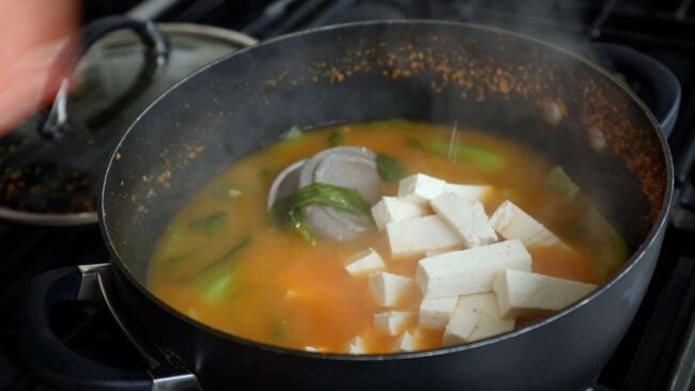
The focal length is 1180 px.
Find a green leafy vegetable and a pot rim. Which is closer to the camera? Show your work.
Green leafy vegetable: at (314, 196), depth: about 66.9 cm
Pot rim: at (419, 353), depth: about 47.5 cm
Comparison: 47.5 < 66.9
Closer to the camera: pot rim
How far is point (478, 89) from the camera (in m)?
0.743
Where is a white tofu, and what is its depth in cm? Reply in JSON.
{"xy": [469, 269], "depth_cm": 58.5}
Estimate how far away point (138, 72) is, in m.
0.775
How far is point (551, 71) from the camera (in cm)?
69.1
